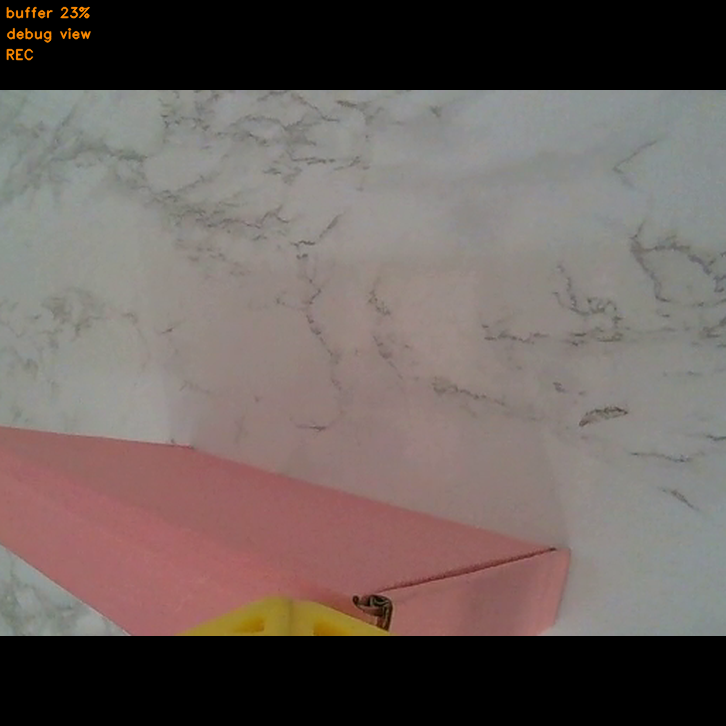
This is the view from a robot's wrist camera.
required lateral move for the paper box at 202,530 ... Left.
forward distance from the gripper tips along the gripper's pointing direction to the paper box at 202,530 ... 30 mm.
